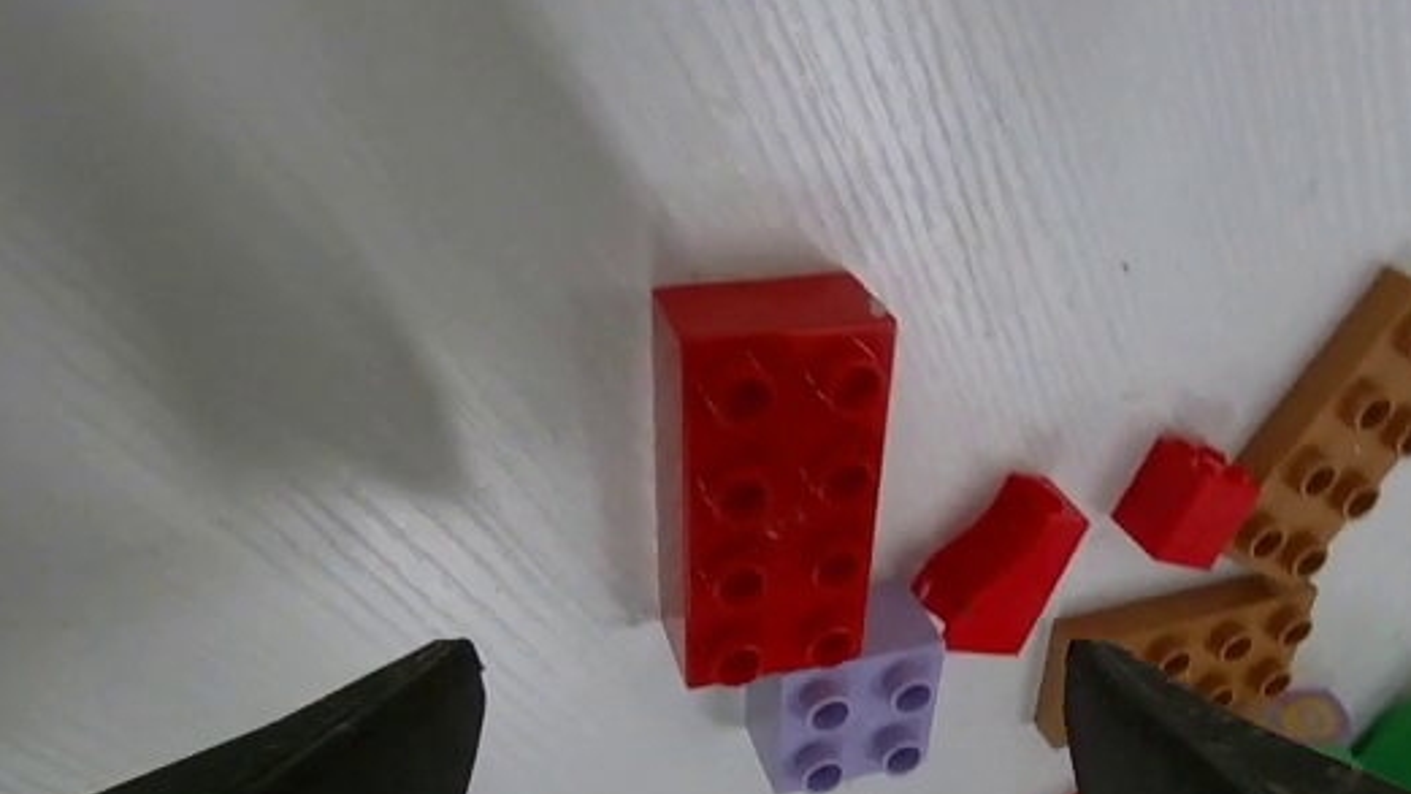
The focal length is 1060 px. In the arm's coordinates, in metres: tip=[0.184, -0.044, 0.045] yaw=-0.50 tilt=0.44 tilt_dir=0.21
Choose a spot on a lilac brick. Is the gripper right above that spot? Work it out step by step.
Lilac brick: at (851, 708)
Spot straight below the gripper: (730, 593)
Gap right in the image ≈ 0.020 m
Gap up in the image ≈ -0.031 m
Image right, in the arm's axes = (cos(yaw), sin(yaw)) = (cos(-0.50), sin(-0.50)) = (0.878, -0.479)
Image up, in the arm's axes = (-sin(yaw), cos(yaw)) = (0.479, 0.878)
Move = gap right × image right + gap up × image up = 0.020 × (0.878, -0.479) + (-0.031) × (0.479, 0.878) = (0.003, -0.037) m
Goal = tip + move = (0.184, -0.044) + (0.003, -0.037) = (0.187, -0.081) m
Length of the move = √(0.003² + (-0.037)²) = 0.037 m
Lined up (within 0.02 m)? 0.037 ≥ 0.02, so no
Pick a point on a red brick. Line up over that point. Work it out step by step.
Red brick: at (775, 481)
Spot straight below the gripper: (730, 593)
Gap right in the image ≈ 0.007 m
Gap up in the image ≈ 0.018 m
Image right, in the arm's axes = (cos(yaw), sin(yaw)) = (cos(-0.50), sin(-0.50)) = (0.878, -0.479)
Image up, in the arm's axes = (-sin(yaw), cos(yaw)) = (0.479, 0.878)
Move = gap right × image right + gap up × image up = 0.007 × (0.878, -0.479) + 0.018 × (0.479, 0.878) = (0.015, 0.012) m
Goal = tip + move = (0.184, -0.044) + (0.015, 0.012) = (0.199, -0.032) m
Length of the move = √(0.015² + 0.012²) = 0.019 m
Lined up already (within 0.02 m)? 0.019 < 0.02, so yes
